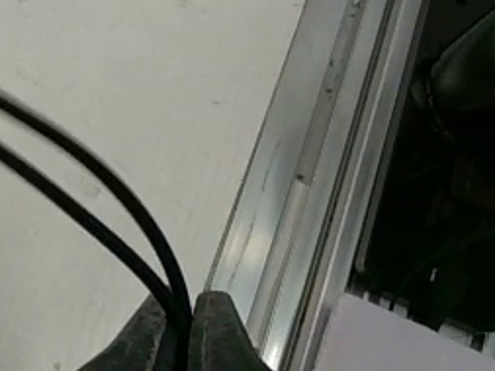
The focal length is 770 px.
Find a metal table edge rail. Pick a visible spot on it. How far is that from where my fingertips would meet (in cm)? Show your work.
Where the fingertips would meet: at (192, 308), depth: about 14.9 cm
Metal table edge rail: at (288, 245), depth: about 31.3 cm
Forward = object depth - fingertip depth = 31.3 - 14.9 = 16.4 cm
Right of the fingertips: about 3.3 cm
Down from the fingertips: about -0.7 cm
Total distance = sqrt(forward^2 + right^2 + down^2) = sqrt(16.4^2 + 3.3^2 + (-0.7)^2) = 16.7 cm
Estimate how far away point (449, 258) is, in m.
0.332
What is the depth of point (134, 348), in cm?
10.8
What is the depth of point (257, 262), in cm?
30.6
